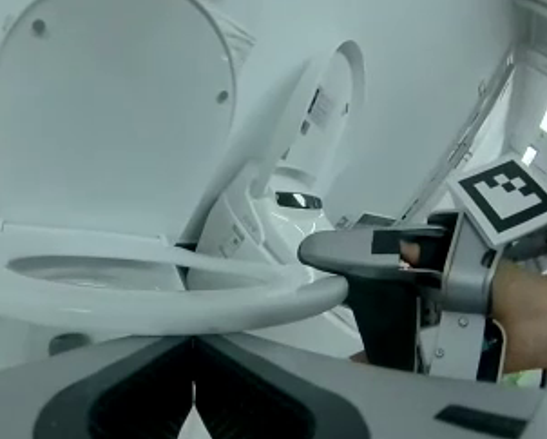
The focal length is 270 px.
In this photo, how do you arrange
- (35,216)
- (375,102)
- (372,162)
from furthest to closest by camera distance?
1. (372,162)
2. (375,102)
3. (35,216)

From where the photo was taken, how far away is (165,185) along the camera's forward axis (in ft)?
1.383

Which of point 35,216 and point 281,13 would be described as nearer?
point 35,216

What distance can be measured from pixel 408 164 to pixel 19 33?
2.169 metres

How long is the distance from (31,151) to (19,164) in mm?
26

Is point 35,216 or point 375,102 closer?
point 35,216

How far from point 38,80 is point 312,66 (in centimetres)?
68.1

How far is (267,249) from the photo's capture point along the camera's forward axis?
759 mm

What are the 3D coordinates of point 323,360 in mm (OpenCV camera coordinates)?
(18, 47, 91)

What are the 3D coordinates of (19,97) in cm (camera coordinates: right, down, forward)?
(-28.6, -14.2, 20.6)

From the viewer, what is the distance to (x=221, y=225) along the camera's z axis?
860 mm

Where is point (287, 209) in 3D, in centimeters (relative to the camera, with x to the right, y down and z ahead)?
(4.1, -2.9, 82.9)

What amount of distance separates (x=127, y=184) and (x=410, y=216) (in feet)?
9.715

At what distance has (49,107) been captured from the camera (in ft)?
0.785

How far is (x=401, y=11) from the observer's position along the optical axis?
916 mm

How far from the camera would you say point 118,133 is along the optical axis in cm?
32.0

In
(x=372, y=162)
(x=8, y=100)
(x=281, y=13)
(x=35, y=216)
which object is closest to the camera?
(x=8, y=100)

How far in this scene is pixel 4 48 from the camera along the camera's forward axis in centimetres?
16.6

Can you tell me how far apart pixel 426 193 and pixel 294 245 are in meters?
2.478

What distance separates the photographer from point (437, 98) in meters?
1.592

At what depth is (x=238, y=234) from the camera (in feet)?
2.624

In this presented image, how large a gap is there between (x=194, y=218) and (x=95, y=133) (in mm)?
720

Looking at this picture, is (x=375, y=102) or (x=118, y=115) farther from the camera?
(x=375, y=102)
